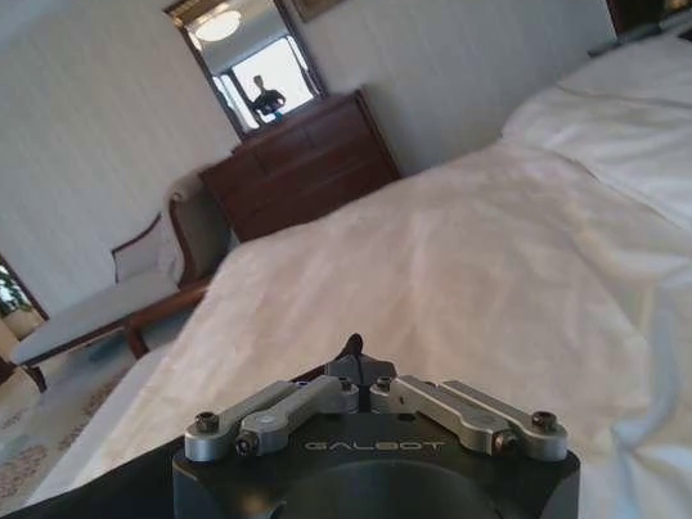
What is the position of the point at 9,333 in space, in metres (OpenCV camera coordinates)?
(-3.219, 0.709, 4.709)

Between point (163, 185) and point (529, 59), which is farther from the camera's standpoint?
point (163, 185)

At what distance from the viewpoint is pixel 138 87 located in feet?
11.52

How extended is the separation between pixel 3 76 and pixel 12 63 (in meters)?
0.12

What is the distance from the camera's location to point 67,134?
12.035 ft

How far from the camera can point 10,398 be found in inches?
152.00

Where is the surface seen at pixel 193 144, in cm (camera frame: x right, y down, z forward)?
(-111.3, -84.3, 364.0)

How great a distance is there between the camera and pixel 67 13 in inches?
131.69

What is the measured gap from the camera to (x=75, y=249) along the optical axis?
402.7cm

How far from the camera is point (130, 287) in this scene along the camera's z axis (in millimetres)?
3549

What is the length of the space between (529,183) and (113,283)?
3798mm

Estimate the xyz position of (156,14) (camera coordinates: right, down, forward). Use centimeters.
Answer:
(-127.5, -165.0, 331.4)

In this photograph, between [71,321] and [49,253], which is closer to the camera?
[71,321]

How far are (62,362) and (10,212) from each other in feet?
4.22

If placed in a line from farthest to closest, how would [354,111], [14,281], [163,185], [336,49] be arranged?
[14,281], [163,185], [336,49], [354,111]

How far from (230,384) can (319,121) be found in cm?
240.2

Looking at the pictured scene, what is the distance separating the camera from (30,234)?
13.121 ft

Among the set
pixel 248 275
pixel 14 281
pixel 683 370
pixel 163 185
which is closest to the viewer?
pixel 683 370

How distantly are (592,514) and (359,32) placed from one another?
10.954 ft

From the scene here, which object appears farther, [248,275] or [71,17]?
[71,17]

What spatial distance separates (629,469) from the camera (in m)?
0.43

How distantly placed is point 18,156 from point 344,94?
2.60 meters

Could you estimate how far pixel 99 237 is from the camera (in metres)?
3.97
